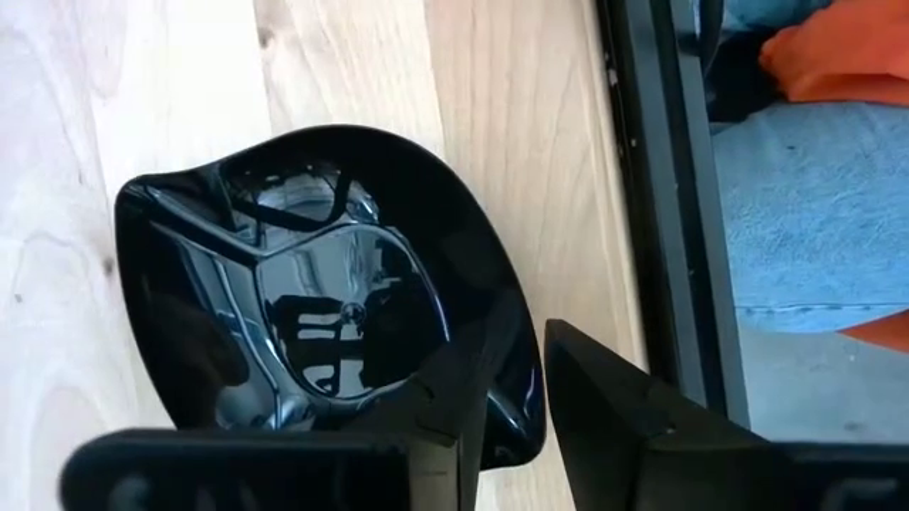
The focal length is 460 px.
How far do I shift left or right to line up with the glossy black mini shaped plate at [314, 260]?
Left by 45 mm.
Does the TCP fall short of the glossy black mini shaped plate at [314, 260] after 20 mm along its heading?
No.
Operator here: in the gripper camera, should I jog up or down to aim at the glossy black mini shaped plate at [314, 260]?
Up.
